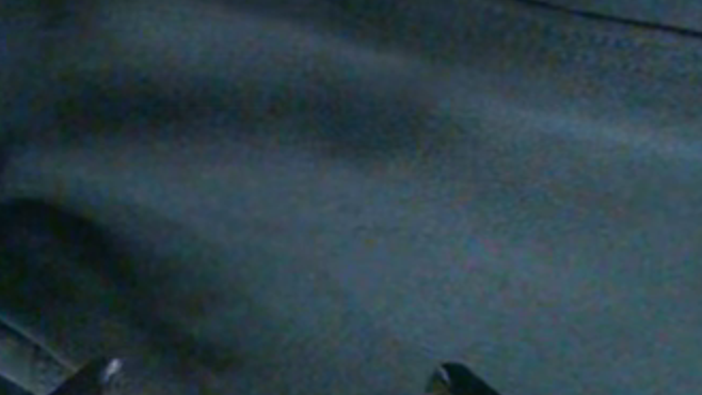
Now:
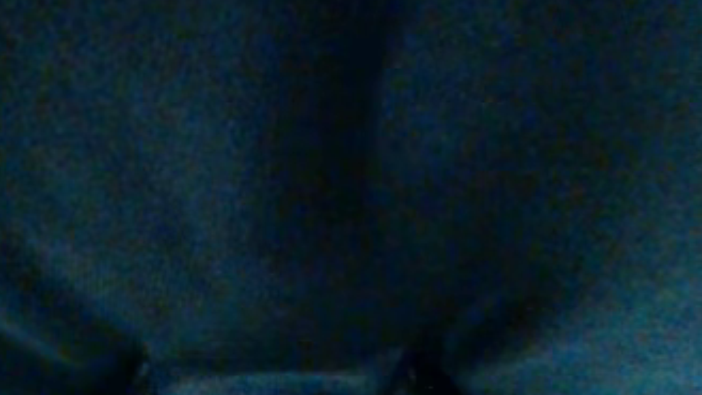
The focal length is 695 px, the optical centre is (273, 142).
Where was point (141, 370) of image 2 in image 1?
on the gripper
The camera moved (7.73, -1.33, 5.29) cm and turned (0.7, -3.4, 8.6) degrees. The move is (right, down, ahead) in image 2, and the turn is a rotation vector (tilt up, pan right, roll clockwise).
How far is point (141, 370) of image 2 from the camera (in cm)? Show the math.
Same point in image 1: it moves with the camera, so can't triangulate
Estimated depth ≈ 9.3 cm
